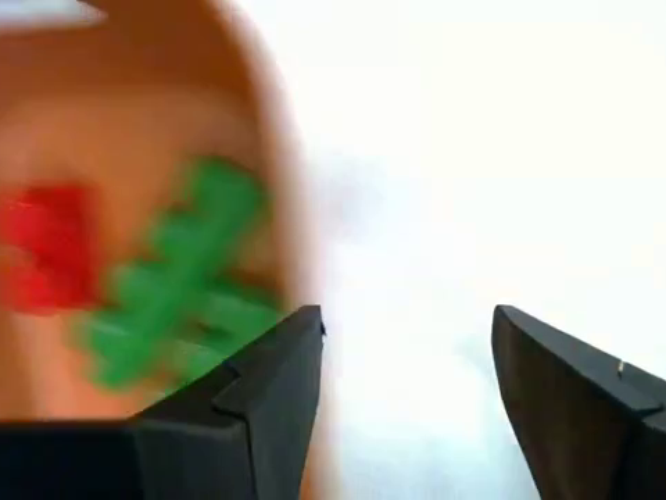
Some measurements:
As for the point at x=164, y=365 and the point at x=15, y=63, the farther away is the point at x=164, y=365.
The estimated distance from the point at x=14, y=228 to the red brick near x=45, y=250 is 2 cm.
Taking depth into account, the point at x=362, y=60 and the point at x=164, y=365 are 20 cm apart.
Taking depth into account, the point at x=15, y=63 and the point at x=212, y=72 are 8 cm apart.
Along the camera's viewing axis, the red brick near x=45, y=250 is 24 cm out.
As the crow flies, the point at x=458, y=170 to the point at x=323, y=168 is 7 cm.
